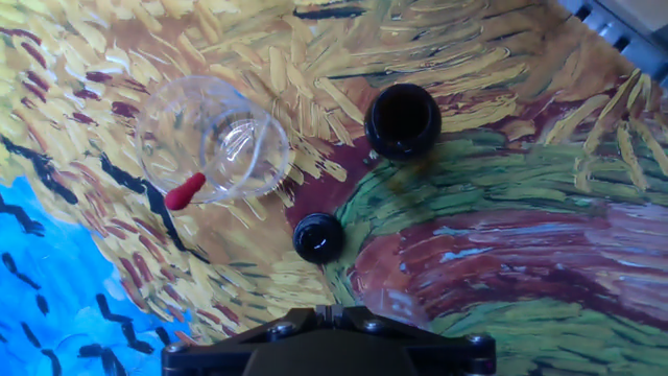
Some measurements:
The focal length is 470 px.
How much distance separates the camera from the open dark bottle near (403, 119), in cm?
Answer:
Approximately 30.7 cm.
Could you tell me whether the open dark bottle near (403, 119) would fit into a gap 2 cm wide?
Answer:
No.
